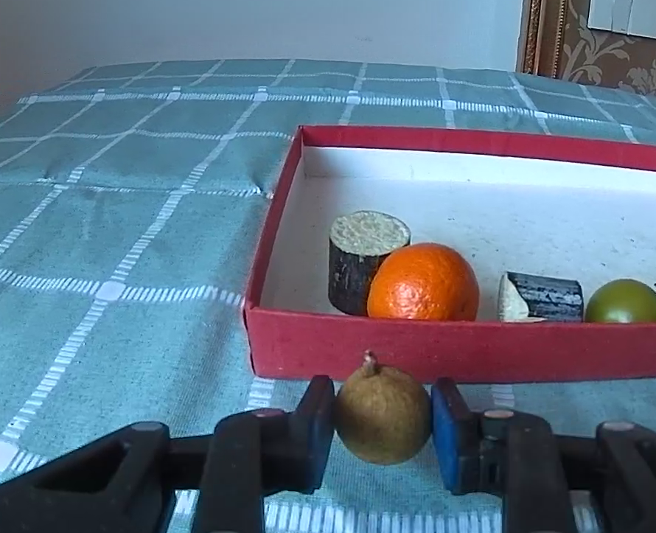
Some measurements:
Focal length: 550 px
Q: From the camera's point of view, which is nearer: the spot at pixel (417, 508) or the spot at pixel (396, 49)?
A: spot at pixel (417, 508)
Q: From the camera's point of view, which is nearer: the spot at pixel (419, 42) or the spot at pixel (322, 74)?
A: spot at pixel (322, 74)
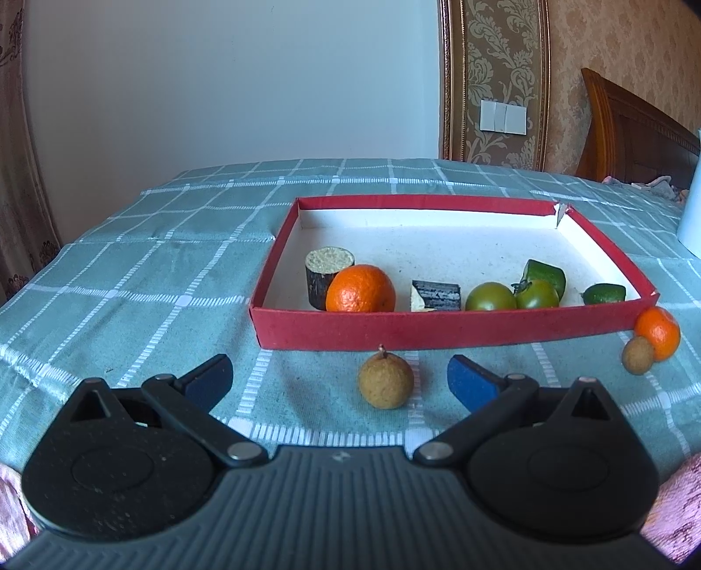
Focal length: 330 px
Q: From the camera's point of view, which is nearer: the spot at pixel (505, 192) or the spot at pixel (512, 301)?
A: spot at pixel (512, 301)
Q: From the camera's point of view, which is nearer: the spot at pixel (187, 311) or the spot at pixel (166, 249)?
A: spot at pixel (187, 311)
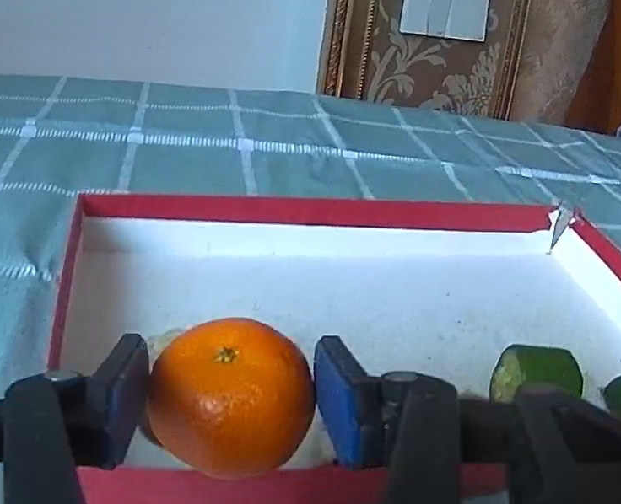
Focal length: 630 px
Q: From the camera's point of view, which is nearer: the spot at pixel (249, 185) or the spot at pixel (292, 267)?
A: spot at pixel (292, 267)
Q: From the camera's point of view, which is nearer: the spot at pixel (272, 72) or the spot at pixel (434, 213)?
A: spot at pixel (434, 213)
